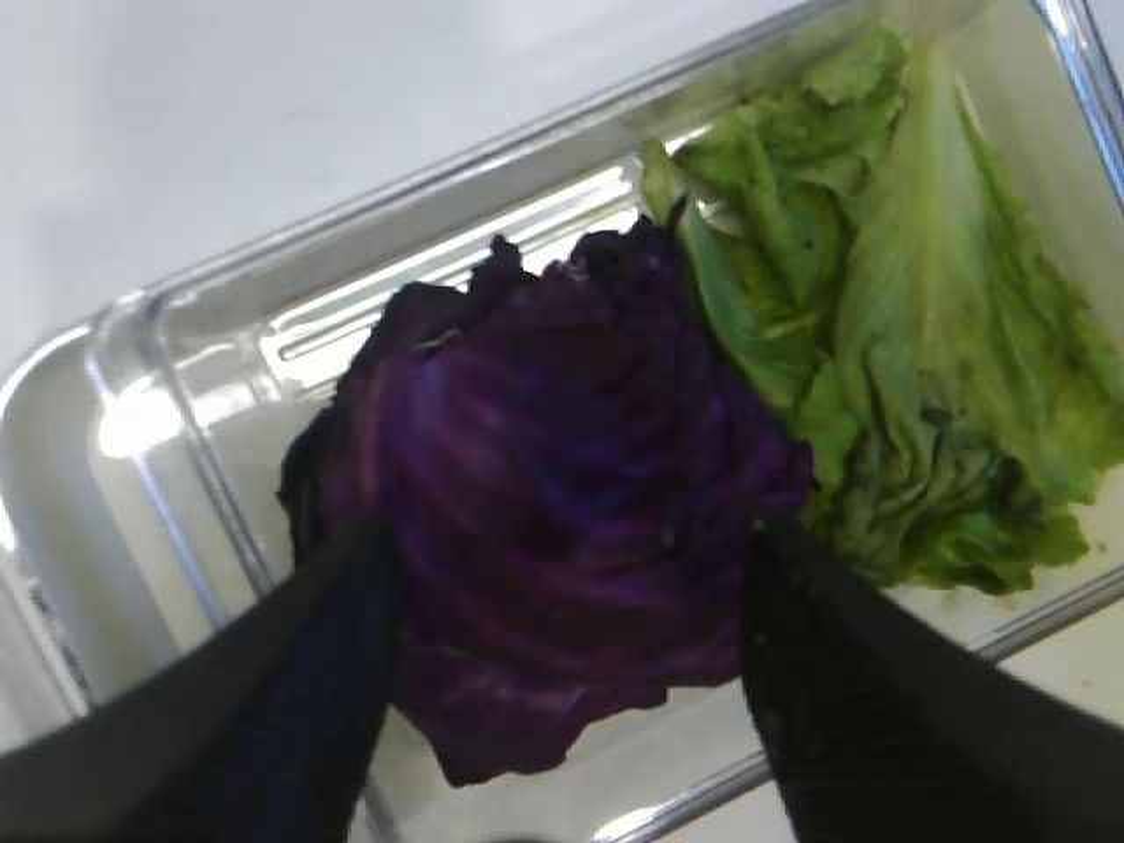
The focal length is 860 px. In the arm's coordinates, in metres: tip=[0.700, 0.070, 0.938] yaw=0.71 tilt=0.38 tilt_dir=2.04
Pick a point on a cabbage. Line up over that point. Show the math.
Cabbage: at (562, 457)
Where the gripper would land: (545, 523)
Gap right in the picture ≈ 0.003 m
Gap up in the picture ≈ 0.013 m
Picture right, in the arm's axes = (cos(yaw), sin(yaw)) = (cos(0.71), sin(0.71)) = (0.758, 0.652)
Picture up, in the arm's axes = (-sin(yaw), cos(yaw)) = (-0.652, 0.758)
Move = gap right × picture right + gap up × picture up = 0.003 × (0.758, 0.652) + 0.013 × (-0.652, 0.758) = (-0.006, 0.012) m
Goal = tip + move = (0.700, 0.070) + (-0.006, 0.012) = (0.694, 0.082) m
Length of the move = √((-0.006)² + 0.012²) = 0.013 m
Already lined up (within 0.02 m)? 0.013 < 0.02, so yes
